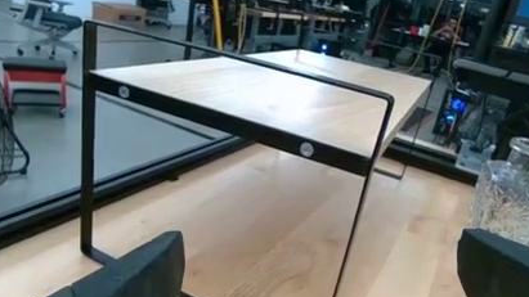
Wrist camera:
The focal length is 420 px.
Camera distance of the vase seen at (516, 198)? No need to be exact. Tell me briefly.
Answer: Estimated at 377mm.
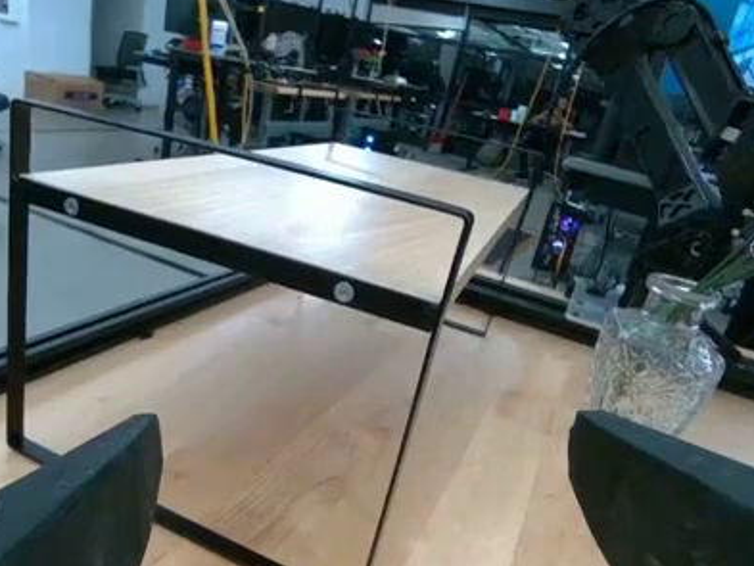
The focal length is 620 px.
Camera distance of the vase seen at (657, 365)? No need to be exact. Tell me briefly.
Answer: Estimated at 378mm.
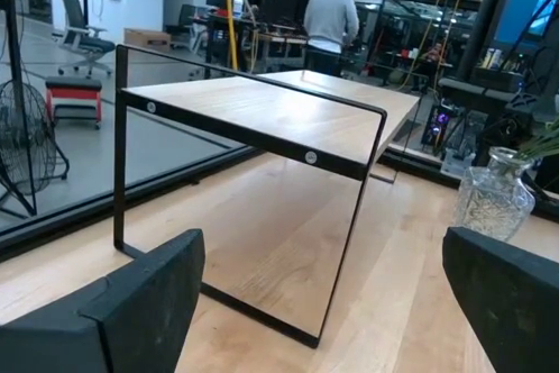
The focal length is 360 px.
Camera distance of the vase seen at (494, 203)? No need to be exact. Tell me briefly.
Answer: Estimated at 372mm.
